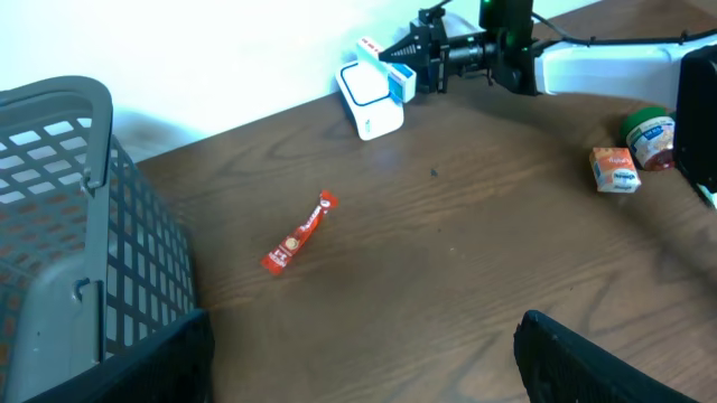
Question: Report the depth value at the spot at (252, 48).
1: 335 mm
2: 609 mm
Answer: 2

Question: how far away is the spot at (289, 372) from the camera in this shot
1: 806 mm
2: 465 mm
3: 269 mm
Answer: 2

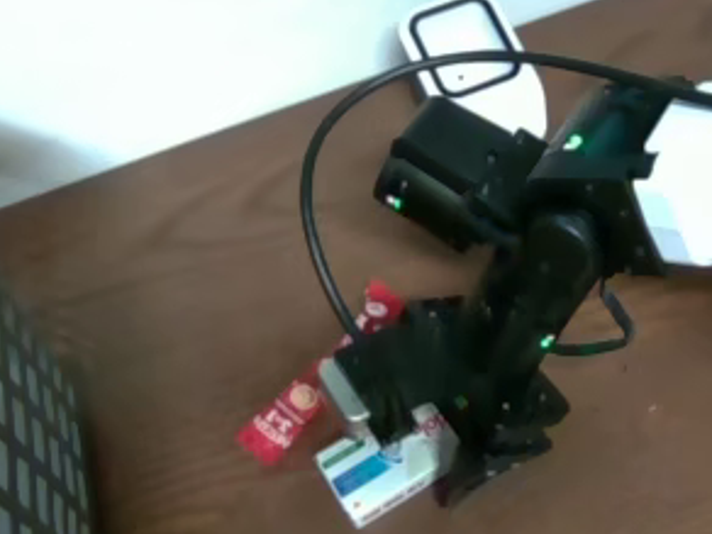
Question: Report the depth value at the spot at (605, 184).
1: 592 mm
2: 1151 mm
3: 305 mm
Answer: 3

Question: how far away is the spot at (618, 271) from the camera in this shot
1: 1236 mm
2: 2380 mm
3: 642 mm
4: 334 mm
Answer: 4

